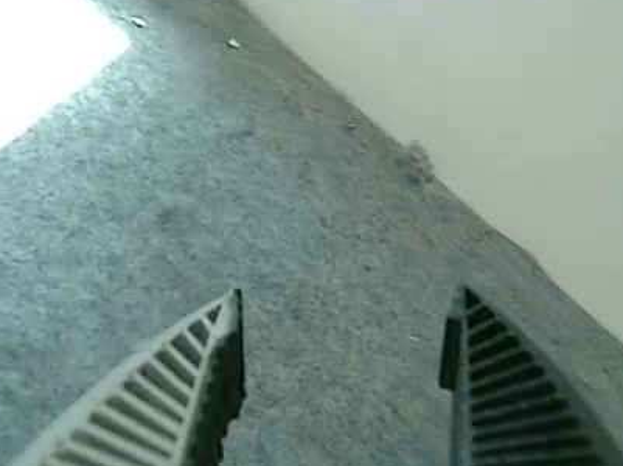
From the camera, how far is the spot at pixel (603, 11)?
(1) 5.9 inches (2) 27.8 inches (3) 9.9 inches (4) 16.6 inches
4
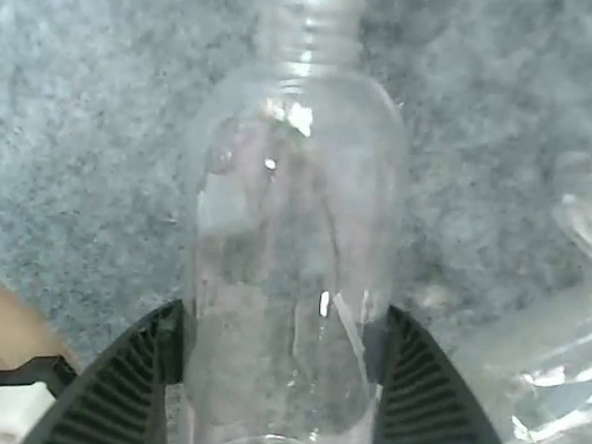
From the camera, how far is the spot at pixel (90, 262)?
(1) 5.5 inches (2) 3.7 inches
1
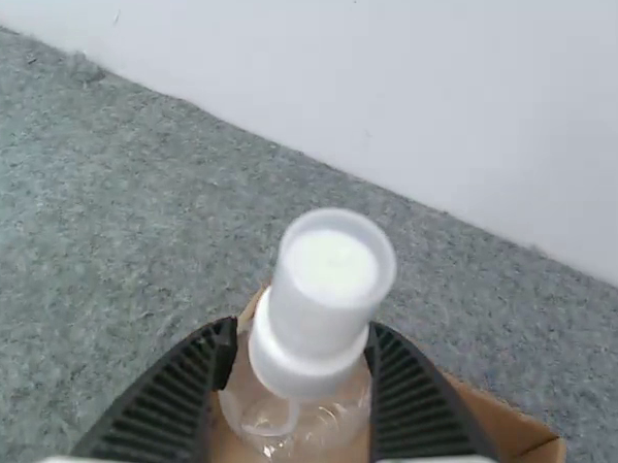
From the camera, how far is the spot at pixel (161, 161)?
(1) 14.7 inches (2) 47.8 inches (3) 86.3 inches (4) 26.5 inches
1
